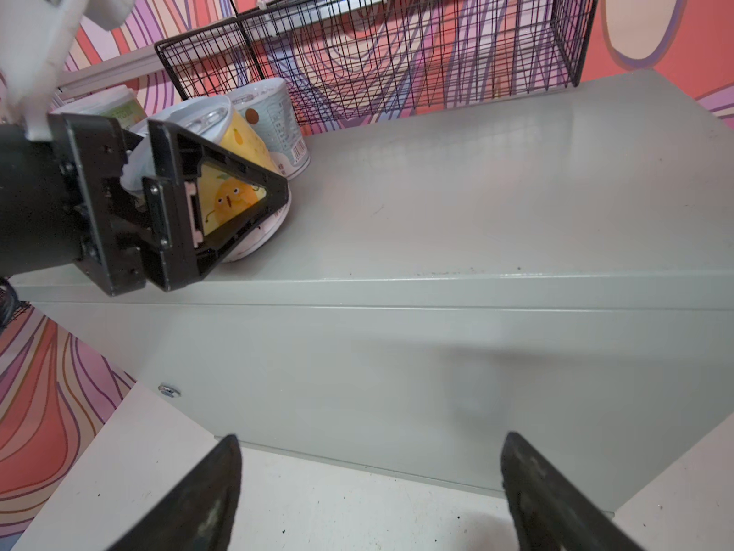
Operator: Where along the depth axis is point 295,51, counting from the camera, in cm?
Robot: Approximately 44.0 cm
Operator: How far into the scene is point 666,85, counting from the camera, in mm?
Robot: Approximately 213 mm
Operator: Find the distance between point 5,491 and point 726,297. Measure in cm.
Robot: Approximately 91.0 cm
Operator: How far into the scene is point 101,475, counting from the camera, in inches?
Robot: Approximately 20.4 in
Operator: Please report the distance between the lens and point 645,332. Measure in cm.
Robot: Approximately 14.1 cm
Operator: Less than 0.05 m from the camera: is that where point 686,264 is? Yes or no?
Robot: No
